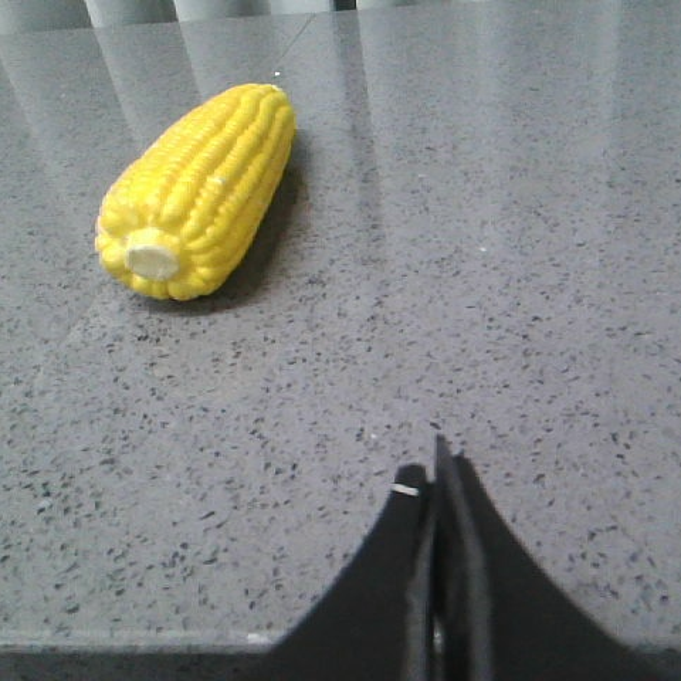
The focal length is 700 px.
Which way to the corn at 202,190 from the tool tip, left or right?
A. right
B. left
B
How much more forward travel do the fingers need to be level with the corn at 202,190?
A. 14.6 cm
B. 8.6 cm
A
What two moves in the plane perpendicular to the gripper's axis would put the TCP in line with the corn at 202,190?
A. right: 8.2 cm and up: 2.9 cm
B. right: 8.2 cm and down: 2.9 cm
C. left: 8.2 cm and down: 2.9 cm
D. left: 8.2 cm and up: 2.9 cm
D
